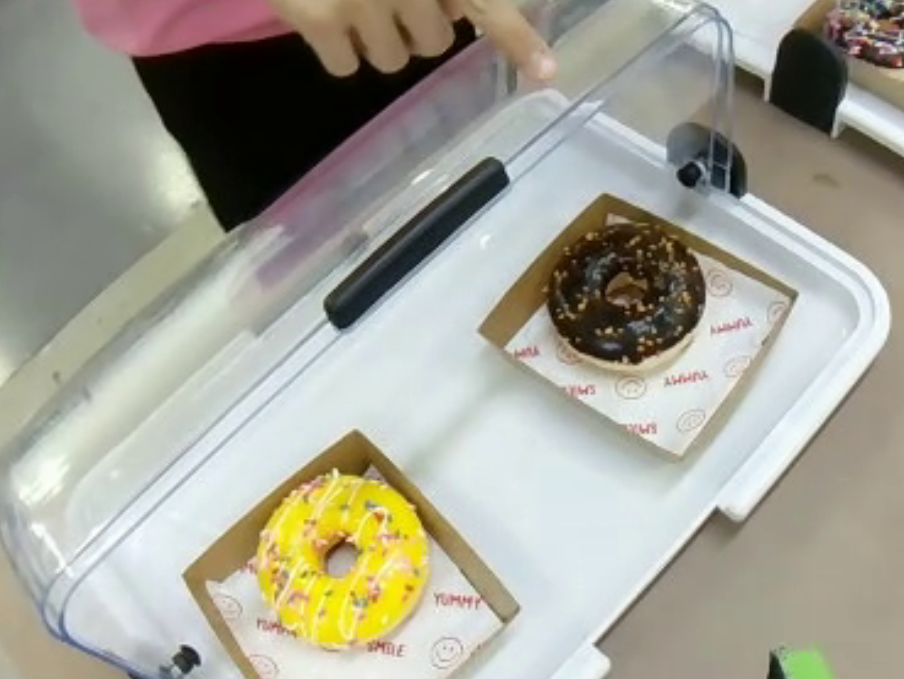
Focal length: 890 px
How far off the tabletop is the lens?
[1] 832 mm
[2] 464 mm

[2] 464 mm

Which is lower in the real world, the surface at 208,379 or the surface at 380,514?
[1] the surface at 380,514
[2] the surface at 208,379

[1] the surface at 380,514

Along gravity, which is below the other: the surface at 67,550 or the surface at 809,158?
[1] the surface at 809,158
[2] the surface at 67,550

[1] the surface at 809,158

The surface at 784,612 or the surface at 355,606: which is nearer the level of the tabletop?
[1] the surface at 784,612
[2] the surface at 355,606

[1] the surface at 784,612

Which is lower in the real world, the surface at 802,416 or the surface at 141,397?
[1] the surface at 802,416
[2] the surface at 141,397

[1] the surface at 802,416

